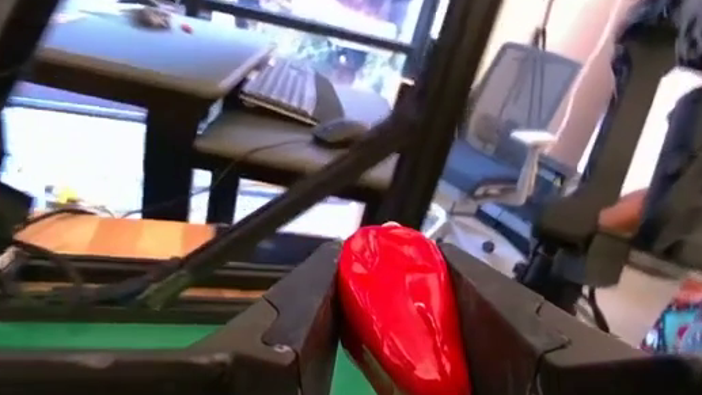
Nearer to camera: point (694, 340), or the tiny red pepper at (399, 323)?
the tiny red pepper at (399, 323)
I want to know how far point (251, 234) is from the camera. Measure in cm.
38.5 cm
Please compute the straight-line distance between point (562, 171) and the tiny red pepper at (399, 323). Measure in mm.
2309 mm
